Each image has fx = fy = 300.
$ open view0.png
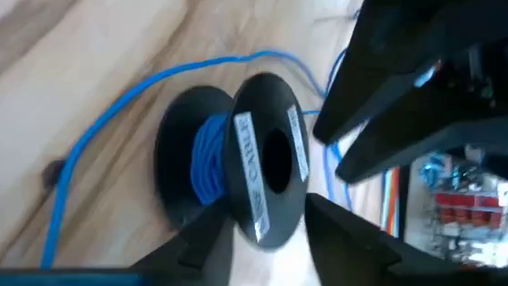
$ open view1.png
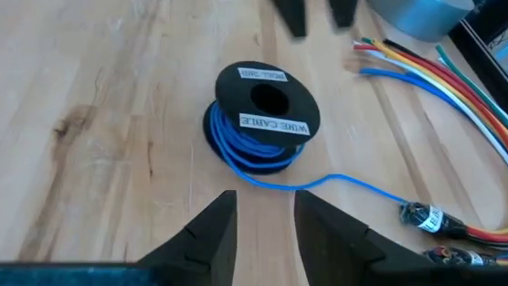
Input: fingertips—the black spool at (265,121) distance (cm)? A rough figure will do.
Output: approximately 7 centimetres
